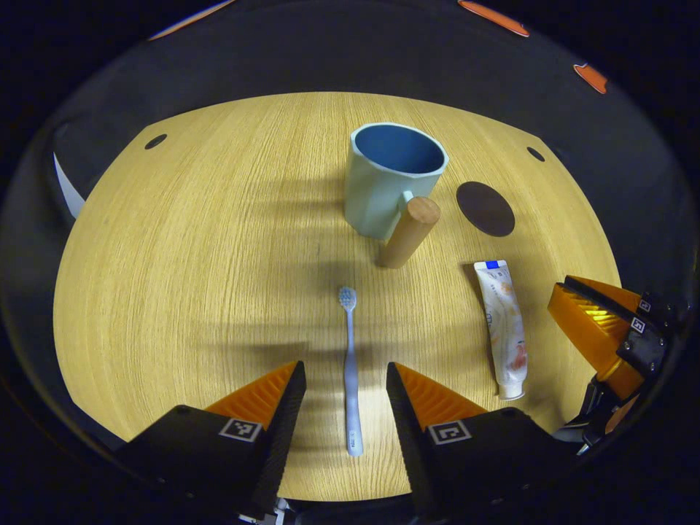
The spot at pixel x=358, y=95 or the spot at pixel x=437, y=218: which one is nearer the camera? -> the spot at pixel x=437, y=218
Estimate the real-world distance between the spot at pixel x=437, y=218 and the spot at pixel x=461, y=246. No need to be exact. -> 134 mm
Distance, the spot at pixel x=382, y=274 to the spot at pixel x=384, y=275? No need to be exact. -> 3 mm
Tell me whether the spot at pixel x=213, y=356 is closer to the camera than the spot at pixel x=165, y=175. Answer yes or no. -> yes
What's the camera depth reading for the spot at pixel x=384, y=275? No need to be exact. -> 222 mm
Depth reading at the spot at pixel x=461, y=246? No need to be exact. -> 245 mm
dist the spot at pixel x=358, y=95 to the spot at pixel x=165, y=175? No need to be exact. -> 408 mm
